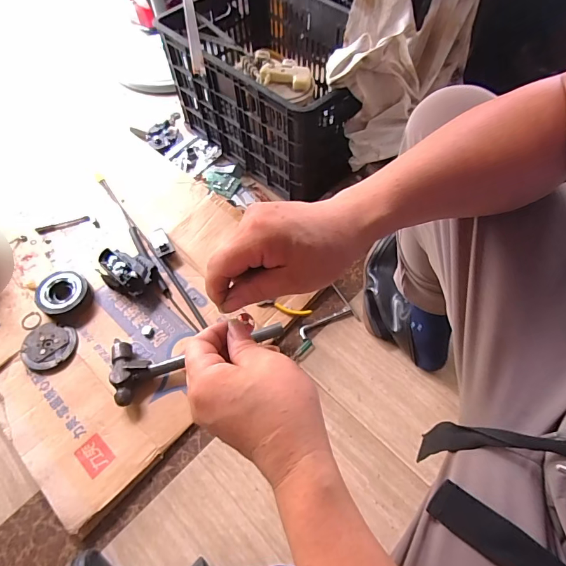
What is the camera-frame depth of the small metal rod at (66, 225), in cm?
94.5
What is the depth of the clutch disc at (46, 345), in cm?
78.4
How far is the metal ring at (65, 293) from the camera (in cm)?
83.2
